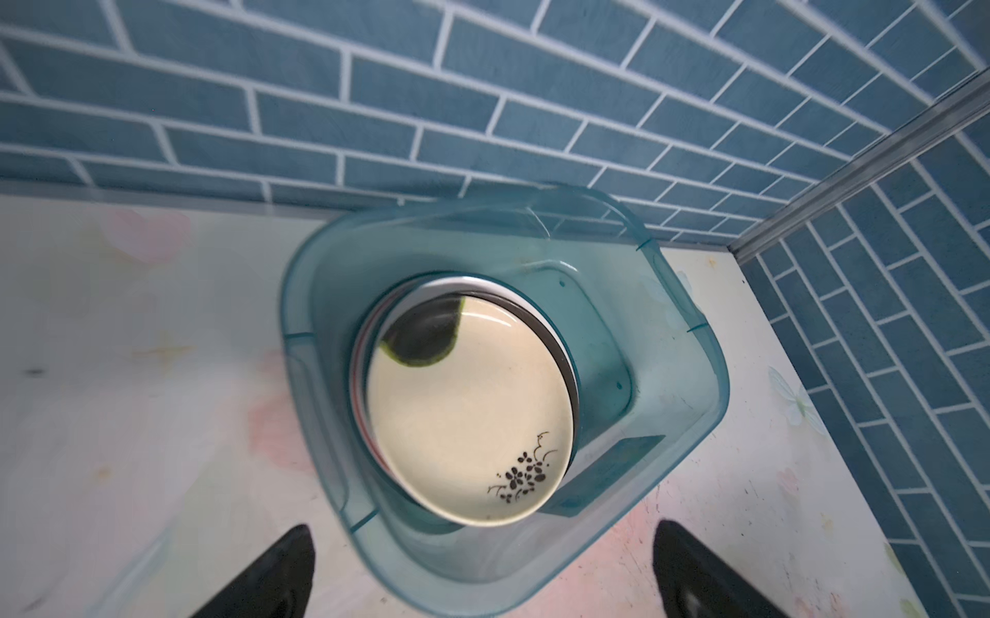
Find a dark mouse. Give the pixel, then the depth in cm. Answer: I can't spot any dark mouse.
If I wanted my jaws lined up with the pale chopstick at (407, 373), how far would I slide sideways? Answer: This photo doesn't show any pale chopstick.
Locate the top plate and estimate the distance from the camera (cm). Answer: (467, 412), 26.0 centimetres
